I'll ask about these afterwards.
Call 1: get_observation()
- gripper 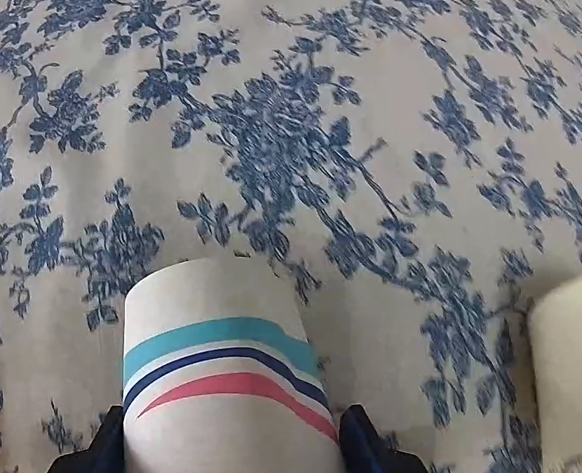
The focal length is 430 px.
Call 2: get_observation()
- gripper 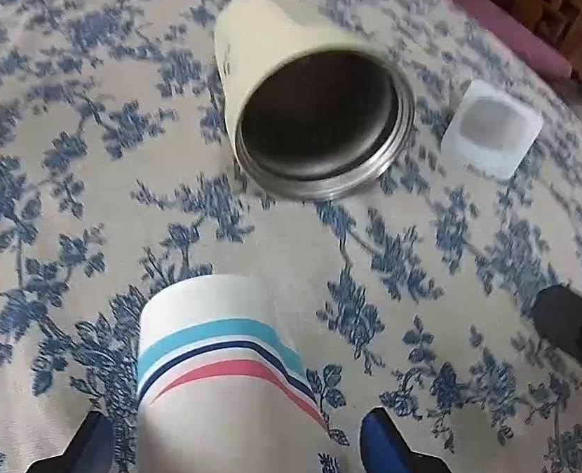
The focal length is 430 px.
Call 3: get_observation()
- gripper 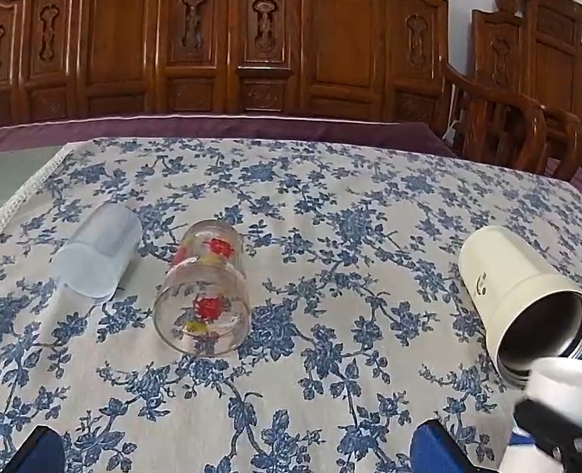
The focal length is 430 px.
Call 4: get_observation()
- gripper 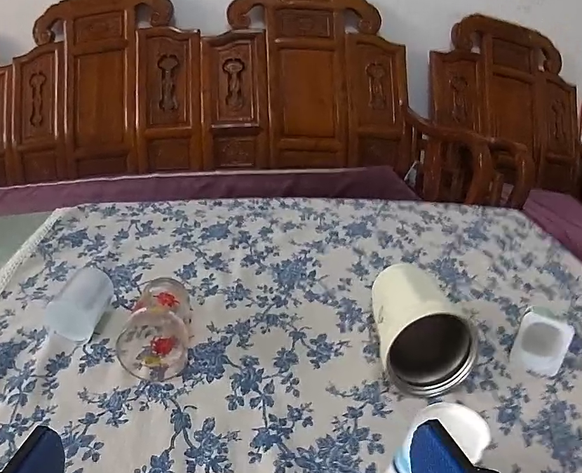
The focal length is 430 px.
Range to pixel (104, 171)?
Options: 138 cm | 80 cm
138 cm
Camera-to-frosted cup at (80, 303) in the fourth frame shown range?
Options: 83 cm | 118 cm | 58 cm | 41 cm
41 cm
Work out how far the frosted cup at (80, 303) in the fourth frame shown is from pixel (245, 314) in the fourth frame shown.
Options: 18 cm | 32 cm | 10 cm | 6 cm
18 cm
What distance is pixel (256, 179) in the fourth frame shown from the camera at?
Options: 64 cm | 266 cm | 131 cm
131 cm
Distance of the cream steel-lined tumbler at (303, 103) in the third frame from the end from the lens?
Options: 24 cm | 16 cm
24 cm
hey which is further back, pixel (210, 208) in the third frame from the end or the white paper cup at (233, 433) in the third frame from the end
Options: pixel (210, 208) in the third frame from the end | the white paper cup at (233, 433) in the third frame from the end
pixel (210, 208) in the third frame from the end
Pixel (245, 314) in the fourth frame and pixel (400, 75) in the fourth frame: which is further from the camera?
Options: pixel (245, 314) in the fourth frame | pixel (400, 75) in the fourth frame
pixel (400, 75) in the fourth frame
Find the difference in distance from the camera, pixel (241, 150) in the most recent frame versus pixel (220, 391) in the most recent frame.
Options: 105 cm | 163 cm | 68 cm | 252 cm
105 cm
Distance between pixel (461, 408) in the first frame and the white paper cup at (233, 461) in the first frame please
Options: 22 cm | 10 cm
10 cm
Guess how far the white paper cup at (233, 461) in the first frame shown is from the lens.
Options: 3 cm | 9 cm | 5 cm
9 cm
